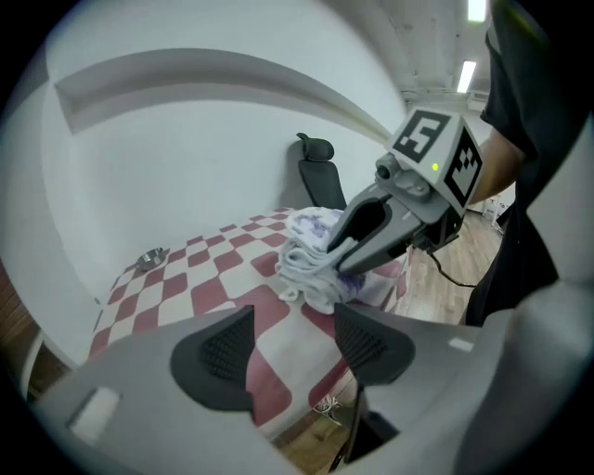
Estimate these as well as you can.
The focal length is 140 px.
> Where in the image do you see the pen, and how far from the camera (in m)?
This image doesn't seem to have a pen in it.
